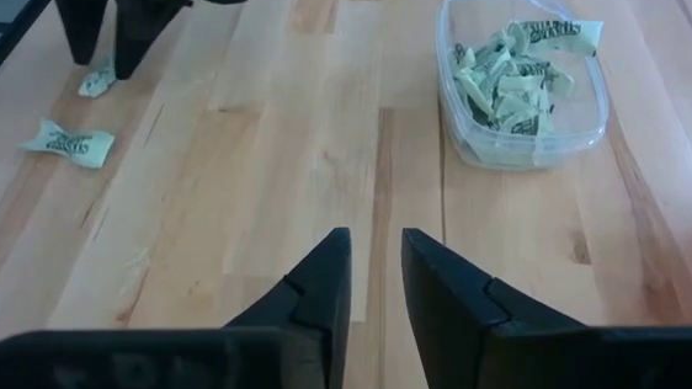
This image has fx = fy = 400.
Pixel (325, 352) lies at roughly 65 mm from the camera.
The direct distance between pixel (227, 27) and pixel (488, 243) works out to 277 mm.
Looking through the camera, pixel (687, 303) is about 223 mm away.
